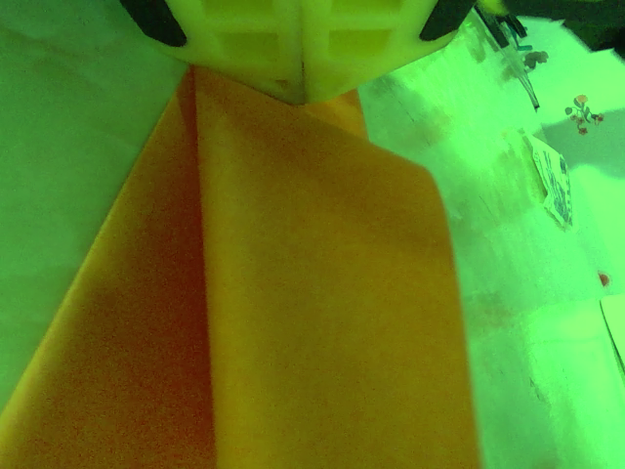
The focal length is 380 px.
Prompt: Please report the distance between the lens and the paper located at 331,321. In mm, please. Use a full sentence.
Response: The paper located at 331,321 has a depth from the camera of 76 millimeters.

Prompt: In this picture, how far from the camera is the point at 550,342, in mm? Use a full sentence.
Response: As far as I can tell, the point at 550,342 is 208 millimeters from the camera.

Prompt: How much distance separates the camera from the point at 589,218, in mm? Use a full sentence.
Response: The point at 589,218 has a depth from the camera of 623 millimeters.

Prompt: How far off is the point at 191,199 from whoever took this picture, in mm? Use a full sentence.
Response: From the lens, the point at 191,199 is about 61 millimeters away.

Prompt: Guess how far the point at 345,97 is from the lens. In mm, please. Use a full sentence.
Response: From the lens, the point at 345,97 is about 109 millimeters away.

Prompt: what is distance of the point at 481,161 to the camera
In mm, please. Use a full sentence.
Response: From the lens, the point at 481,161 is about 220 millimeters away.

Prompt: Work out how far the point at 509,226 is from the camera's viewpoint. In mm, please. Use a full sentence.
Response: Looking through the camera, the point at 509,226 is about 221 millimeters away.

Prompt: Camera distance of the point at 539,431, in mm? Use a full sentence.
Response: The camera is separated from the point at 539,431 by 151 millimeters.

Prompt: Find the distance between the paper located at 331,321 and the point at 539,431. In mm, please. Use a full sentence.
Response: A straight line from the paper located at 331,321 to the point at 539,431 would be 131 millimeters long.

